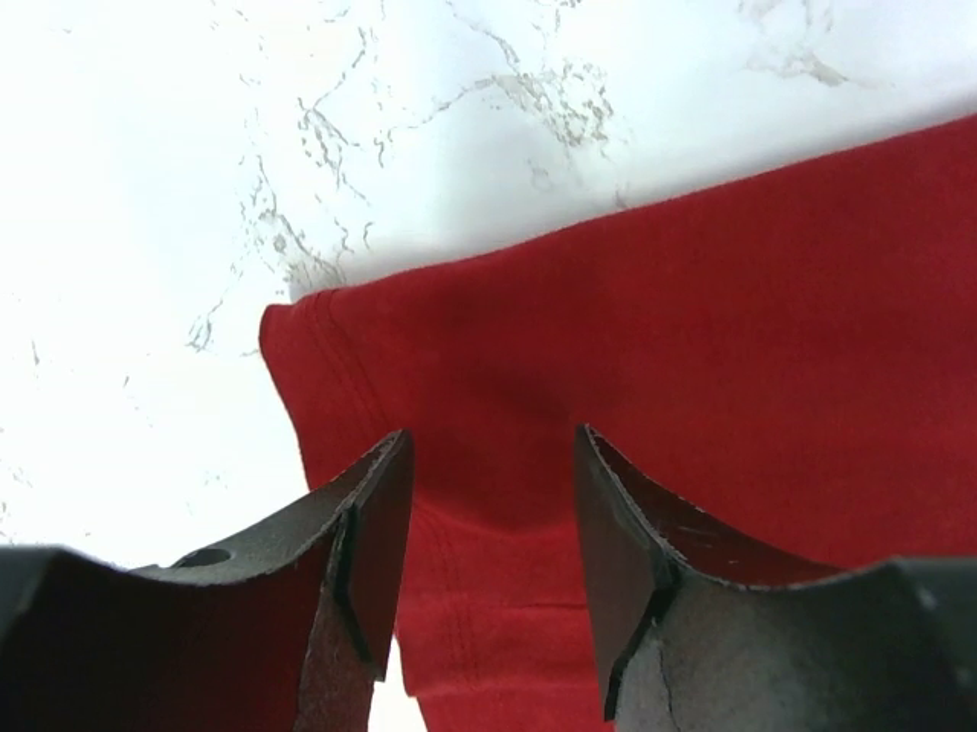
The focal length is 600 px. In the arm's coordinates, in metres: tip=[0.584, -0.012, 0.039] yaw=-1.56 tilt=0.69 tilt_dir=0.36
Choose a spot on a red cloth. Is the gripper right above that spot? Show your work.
Red cloth: pixel (765, 334)
Where the gripper would land: (508, 422)
Offset right in the picture ≈ 0.063 m
Offset up in the picture ≈ 0.027 m
Picture right, in the arm's axes = (cos(yaw), sin(yaw)) = (cos(-1.56), sin(-1.56)) = (0.011, -1.000)
Picture up, in the arm's axes = (-sin(yaw), cos(yaw)) = (1.000, 0.011)
Move = offset right × picture right + offset up × picture up = 0.063 × (0.011, -1.000) + 0.027 × (1.000, 0.011) = (0.028, -0.063) m
Goal = tip + move = (0.584, -0.012) + (0.028, -0.063) = (0.612, -0.075) m
Distance to move = √(0.028² + (-0.063)²) = 0.069 m
Lined up (within 0.02 m)? 0.069 ≥ 0.02, so no
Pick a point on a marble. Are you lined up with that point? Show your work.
Marble: pixel (219, 159)
Where the gripper would land: (508, 422)
Offset right in the picture ≈ -0.084 m
Offset up in the picture ≈ 0.073 m
Picture right, in the arm's axes = (cos(yaw), sin(yaw)) = (cos(-1.56), sin(-1.56)) = (0.011, -1.000)
Picture up, in the arm's axes = (-sin(yaw), cos(yaw)) = (1.000, 0.011)
Move = offset right × picture right + offset up × picture up = -0.084 × (0.011, -1.000) + 0.073 × (1.000, 0.011) = (0.072, 0.085) m
Goal = tip + move = (0.584, -0.012) + (0.072, 0.085) = (0.656, 0.073) m
Distance to move = √(0.072² + 0.085²) = 0.111 m
Lined up (within 0.02 m)? 0.111 ≥ 0.02, so no
